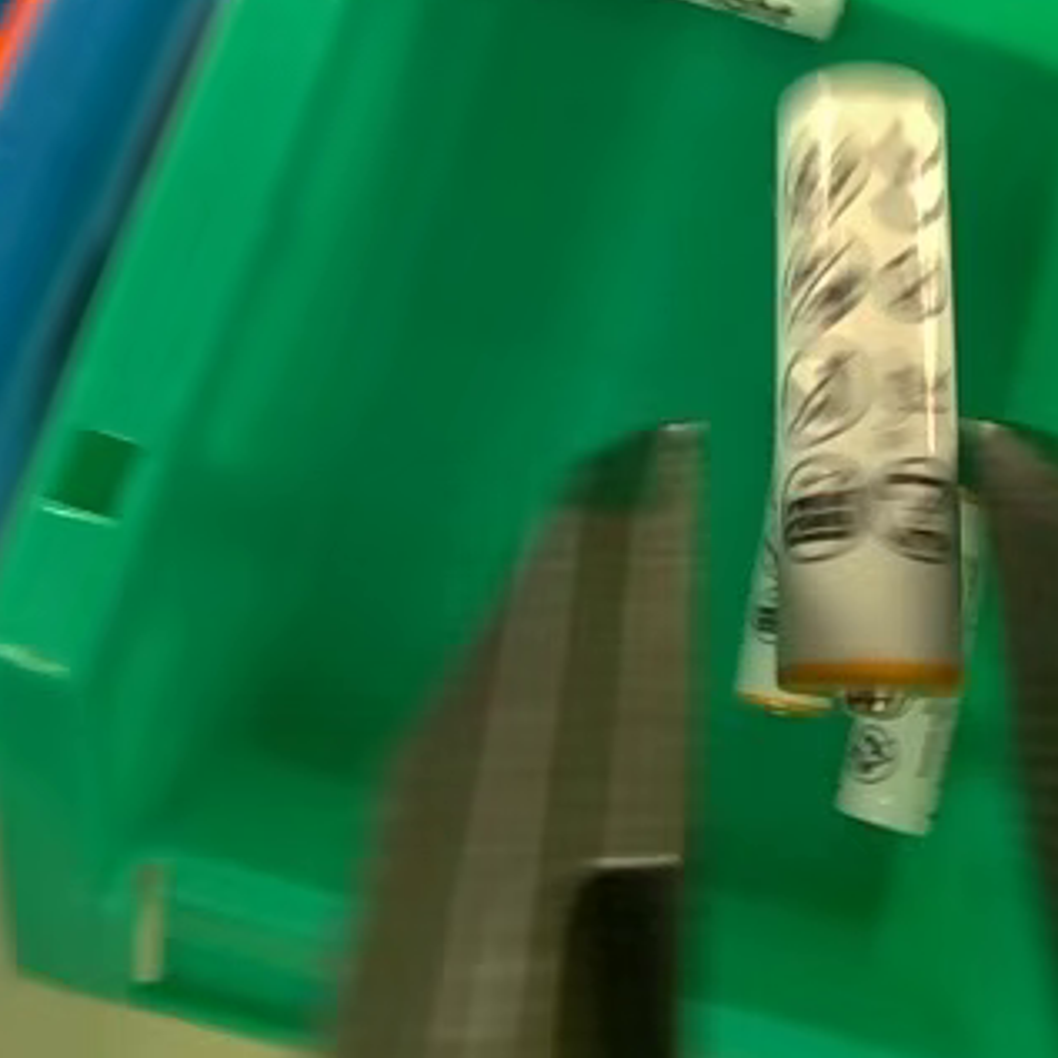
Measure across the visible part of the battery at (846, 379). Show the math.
Physical span ≈ 1.4 cm
Edges: (777, 380), (951, 378)
Span in pixels = √((951 − 777)² + (380 − 378)²) = 174 px
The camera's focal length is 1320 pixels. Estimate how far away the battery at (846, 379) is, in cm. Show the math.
Depth = focal length × physical span ÷ span in pixels = 1320 × 1.4 ÷ 174 = 10.6 cm
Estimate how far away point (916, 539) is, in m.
0.099
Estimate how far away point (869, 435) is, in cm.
10.3
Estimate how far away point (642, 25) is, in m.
0.218
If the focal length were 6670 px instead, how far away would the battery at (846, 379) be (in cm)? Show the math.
Depth = focal length × physical span ÷ span in pixels = 6670 × 1.4 ÷ 174 = 53.7 cm
